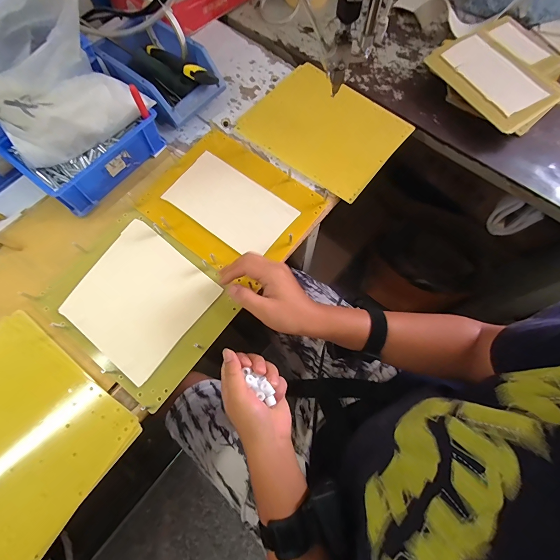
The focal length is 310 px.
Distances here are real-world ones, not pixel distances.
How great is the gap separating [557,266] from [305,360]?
0.723 metres

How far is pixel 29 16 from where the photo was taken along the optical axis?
1.233 feet

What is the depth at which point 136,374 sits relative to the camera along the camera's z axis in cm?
39.7

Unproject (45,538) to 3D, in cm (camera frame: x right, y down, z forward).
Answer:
(-26.2, 28.8, 34.2)

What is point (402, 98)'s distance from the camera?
0.571 meters

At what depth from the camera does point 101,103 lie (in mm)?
424

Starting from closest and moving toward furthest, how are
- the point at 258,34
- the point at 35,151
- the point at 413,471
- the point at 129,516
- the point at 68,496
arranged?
the point at 413,471 → the point at 68,496 → the point at 35,151 → the point at 258,34 → the point at 129,516

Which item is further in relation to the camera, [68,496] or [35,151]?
[35,151]

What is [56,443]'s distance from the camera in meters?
0.368

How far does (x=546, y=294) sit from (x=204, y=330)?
2.285 ft

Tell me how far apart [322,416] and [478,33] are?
73.8cm

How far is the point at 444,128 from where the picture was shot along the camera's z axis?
1.780 ft

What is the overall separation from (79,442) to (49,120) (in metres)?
0.393

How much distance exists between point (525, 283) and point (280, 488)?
2.993 ft

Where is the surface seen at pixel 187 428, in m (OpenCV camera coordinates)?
(-0.159, 0.255, 0.528)

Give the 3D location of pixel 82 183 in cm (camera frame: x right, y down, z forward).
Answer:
(-28.3, -13.9, 43.9)

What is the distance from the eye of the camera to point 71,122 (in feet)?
1.311

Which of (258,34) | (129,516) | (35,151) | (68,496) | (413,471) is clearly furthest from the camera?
(129,516)

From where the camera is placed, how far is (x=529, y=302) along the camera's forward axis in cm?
67.6

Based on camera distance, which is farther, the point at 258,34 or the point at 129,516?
the point at 129,516

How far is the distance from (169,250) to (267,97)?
0.336m

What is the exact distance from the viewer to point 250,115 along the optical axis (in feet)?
1.780

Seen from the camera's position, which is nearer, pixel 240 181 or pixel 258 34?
pixel 240 181
